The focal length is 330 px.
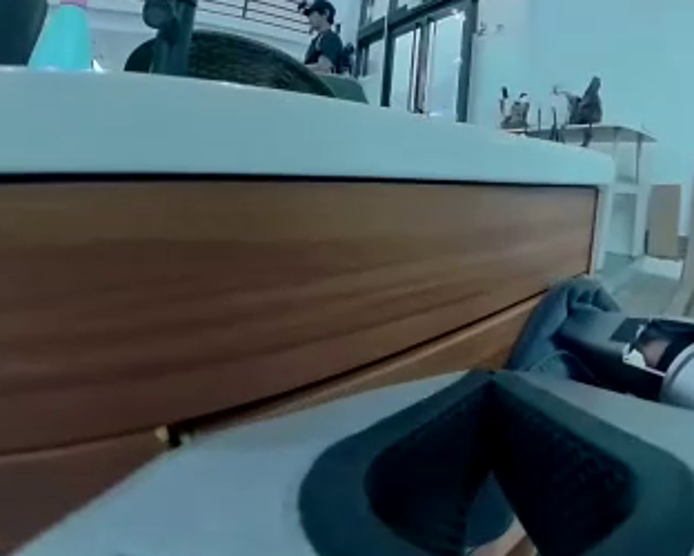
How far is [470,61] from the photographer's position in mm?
2947

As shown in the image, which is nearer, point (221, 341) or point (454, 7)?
point (221, 341)

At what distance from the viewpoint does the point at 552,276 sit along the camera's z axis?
0.199m

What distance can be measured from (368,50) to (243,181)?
558.2cm

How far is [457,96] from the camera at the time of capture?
3.165 metres

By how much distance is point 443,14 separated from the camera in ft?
10.254

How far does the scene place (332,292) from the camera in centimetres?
12.4

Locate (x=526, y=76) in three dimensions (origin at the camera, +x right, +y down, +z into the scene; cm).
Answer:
(134.5, -163.1, 210.6)

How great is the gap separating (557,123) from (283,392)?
1.844m

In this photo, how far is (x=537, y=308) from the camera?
189 mm

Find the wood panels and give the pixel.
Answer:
(110, 310)

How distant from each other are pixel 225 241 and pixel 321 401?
0.069m

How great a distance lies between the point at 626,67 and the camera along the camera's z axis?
138.1 cm

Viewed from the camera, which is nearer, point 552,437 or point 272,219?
point 552,437

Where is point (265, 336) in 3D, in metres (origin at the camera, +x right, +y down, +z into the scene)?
(-0.026, 0.019, 0.117)

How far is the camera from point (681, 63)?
41.36 inches

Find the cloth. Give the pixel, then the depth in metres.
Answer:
(559, 316), 0.179 metres

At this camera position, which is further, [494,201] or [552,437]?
[494,201]

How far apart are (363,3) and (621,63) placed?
4.543m
